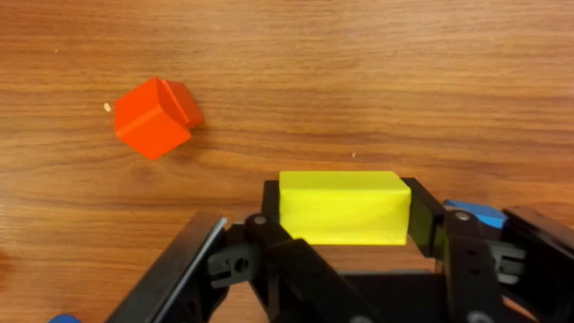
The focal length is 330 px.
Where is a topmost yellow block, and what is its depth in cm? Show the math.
Position in the image: (345, 218)
Opposite edges: (345, 171), (345, 245)
Size in pixels = 245 - 171 = 74 px
Actual size: about 3.8 cm
Depth = focal length * actual size / size in pixels = 330 * 3.8 / 74 = 16.9 cm
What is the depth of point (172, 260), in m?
0.098
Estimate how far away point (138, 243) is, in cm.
24.2
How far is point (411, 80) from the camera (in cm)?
20.8
